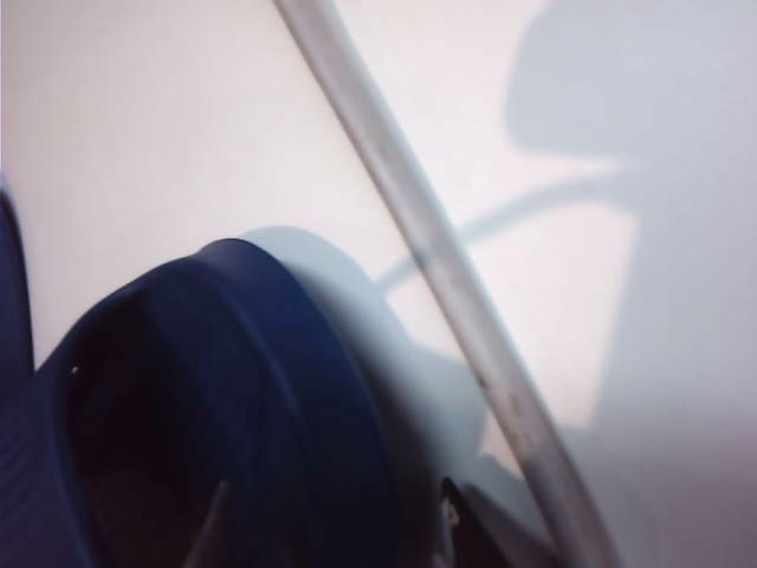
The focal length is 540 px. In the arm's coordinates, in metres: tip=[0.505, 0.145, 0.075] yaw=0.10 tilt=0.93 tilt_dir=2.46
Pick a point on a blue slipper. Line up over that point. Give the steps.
Blue slipper: at (237, 389)
Where the gripper would land: (343, 489)
Error right in the image ≈ -0.037 m
Error up in the image ≈ 0.013 m
Image right, in the arm's axes = (cos(yaw), sin(yaw)) = (cos(0.10), sin(0.10)) = (0.995, 0.100)
Image up, in the arm's axes = (-sin(yaw), cos(yaw)) = (-0.100, 0.995)
Move = error right × image right + error up × image up = -0.037 × (0.995, 0.100) + 0.013 × (-0.100, 0.995) = (-0.038, 0.009) m
Goal = tip + move = (0.505, 0.145) + (-0.038, 0.009) = (0.467, 0.154) m
Distance to move = √((-0.038)² + 0.009²) = 0.039 m
Already lined up (within 0.02 m)? 0.039 ≥ 0.02, so no
